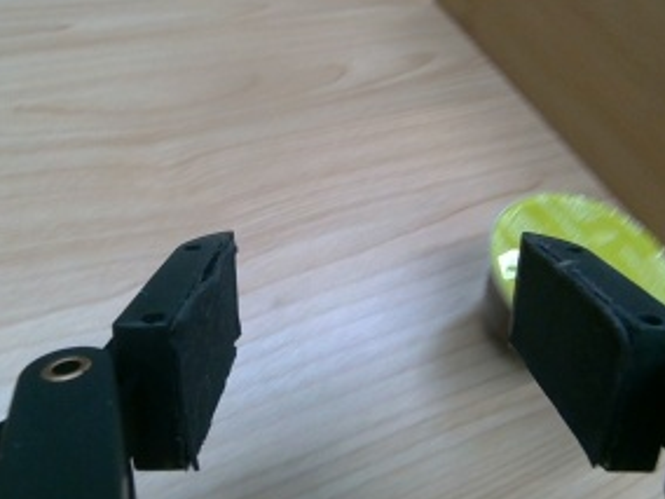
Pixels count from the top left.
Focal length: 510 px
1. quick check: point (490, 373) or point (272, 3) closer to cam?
point (490, 373)
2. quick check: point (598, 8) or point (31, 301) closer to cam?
point (31, 301)
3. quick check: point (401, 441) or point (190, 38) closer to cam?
point (401, 441)
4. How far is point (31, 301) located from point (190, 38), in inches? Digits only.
5.8
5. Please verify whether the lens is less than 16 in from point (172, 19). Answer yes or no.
yes
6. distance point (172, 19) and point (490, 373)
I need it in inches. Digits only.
8.6
